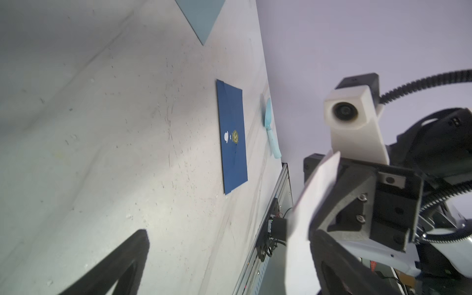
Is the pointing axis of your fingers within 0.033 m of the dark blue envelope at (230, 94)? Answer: Yep.
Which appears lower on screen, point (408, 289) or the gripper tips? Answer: Point (408, 289).
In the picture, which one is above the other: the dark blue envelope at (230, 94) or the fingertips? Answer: The dark blue envelope at (230, 94).
